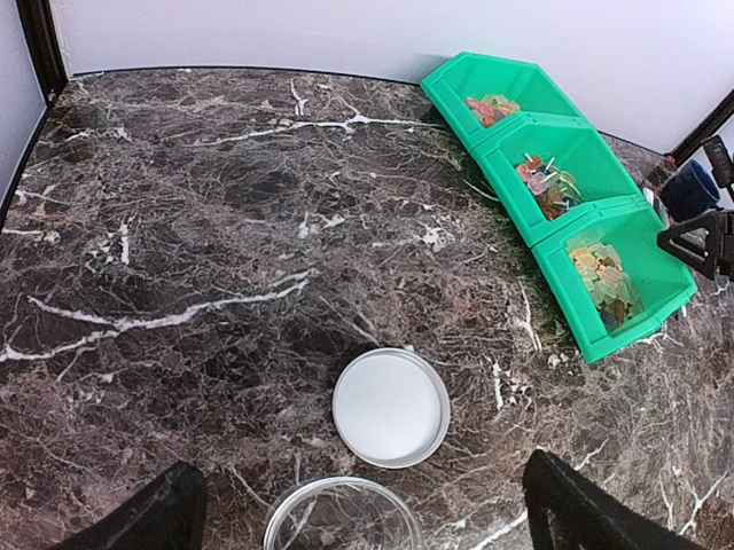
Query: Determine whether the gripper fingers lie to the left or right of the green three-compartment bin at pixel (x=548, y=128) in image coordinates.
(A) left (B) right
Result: A
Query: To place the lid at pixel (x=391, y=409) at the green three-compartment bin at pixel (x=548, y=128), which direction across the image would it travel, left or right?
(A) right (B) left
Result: A
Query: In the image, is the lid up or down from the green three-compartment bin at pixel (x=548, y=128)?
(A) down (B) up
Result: A
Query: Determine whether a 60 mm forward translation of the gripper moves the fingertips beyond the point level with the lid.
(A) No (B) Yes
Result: A
